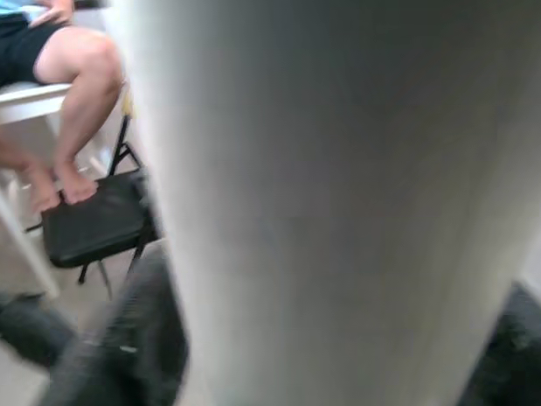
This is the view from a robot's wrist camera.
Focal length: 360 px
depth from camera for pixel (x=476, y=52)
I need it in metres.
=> 0.040
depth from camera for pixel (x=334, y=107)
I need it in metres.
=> 0.044
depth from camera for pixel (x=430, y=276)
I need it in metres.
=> 0.054
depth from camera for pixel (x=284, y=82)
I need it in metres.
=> 0.044
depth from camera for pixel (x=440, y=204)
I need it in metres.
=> 0.048
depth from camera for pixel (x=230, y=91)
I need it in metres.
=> 0.046
